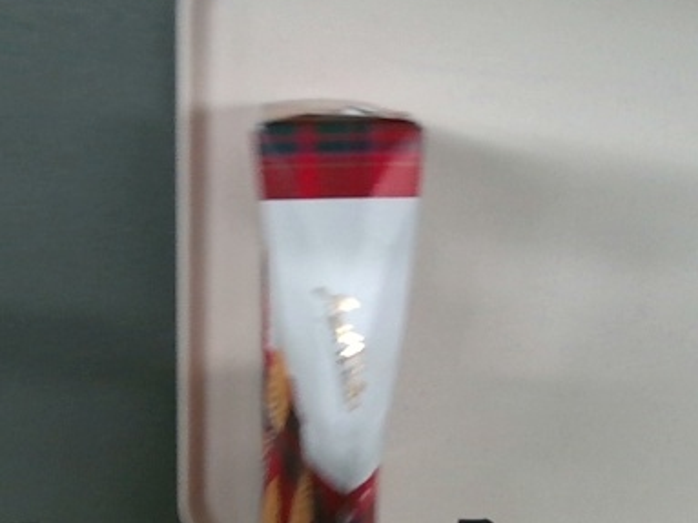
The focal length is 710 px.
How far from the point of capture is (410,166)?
0.169m

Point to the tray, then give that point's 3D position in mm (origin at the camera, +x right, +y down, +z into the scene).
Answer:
(620, 221), at (107, -15, 290)

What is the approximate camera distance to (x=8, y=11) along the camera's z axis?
0.249 metres

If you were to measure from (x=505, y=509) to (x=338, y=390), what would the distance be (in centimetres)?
18.7

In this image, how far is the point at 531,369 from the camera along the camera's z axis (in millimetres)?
304

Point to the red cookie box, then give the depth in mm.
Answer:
(334,401), 173 mm

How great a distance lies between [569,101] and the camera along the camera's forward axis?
274mm

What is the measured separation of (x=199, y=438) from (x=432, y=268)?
0.123 metres

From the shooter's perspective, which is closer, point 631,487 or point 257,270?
point 257,270

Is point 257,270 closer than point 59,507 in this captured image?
Yes

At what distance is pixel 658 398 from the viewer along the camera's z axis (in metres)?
0.313

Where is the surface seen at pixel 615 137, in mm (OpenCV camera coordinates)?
(101, -47, 280)

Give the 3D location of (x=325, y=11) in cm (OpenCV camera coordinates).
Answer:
(-0.9, -8.9, 25.8)

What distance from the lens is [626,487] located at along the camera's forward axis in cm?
32.4

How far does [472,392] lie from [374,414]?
0.138 m

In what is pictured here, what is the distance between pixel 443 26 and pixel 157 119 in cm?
11.0

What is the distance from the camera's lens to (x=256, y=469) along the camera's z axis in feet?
0.998

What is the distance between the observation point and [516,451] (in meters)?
0.315

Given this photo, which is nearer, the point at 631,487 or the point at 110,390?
the point at 110,390
